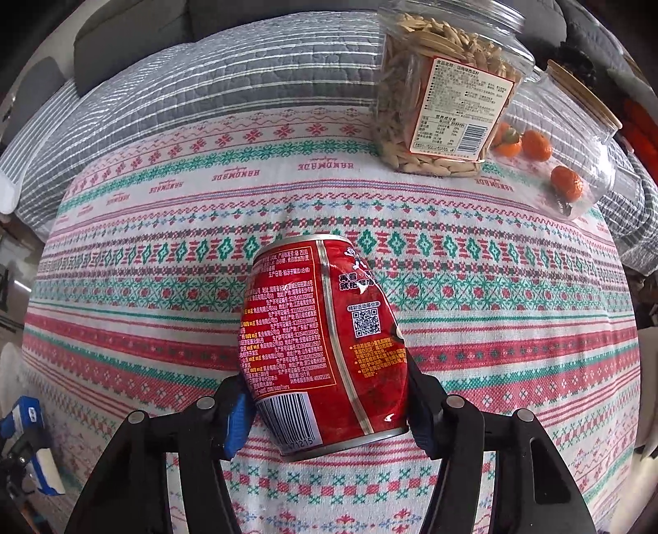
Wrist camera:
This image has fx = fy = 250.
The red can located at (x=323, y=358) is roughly 6.1 cm across.
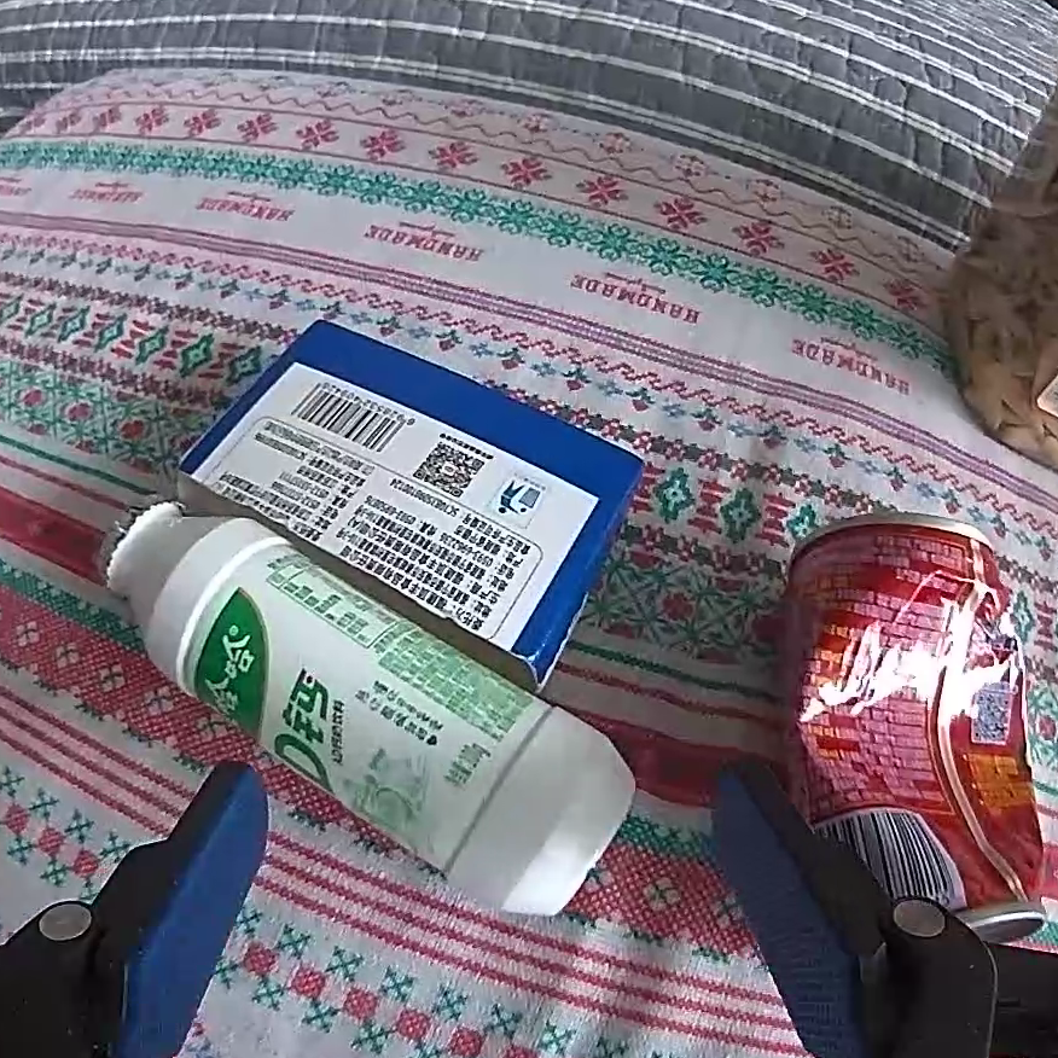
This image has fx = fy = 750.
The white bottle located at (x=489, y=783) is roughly 3.3 cm across.
